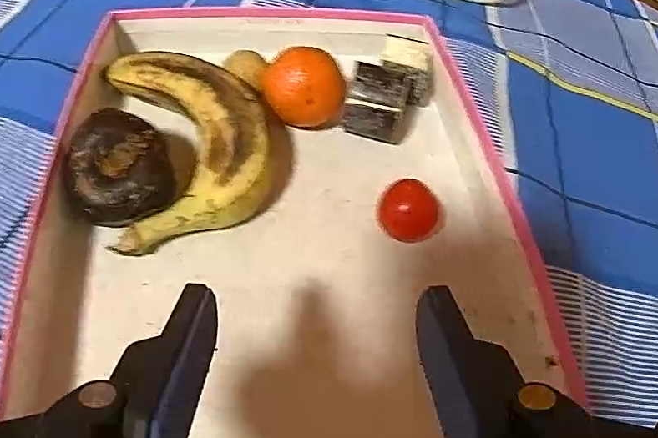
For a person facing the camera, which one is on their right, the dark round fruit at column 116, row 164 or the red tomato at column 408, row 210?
The dark round fruit.
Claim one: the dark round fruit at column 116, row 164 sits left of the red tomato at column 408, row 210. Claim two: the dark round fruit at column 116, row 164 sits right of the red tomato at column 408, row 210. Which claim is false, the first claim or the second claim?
The second claim.
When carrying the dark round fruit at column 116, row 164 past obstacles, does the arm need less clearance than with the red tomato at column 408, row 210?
No.
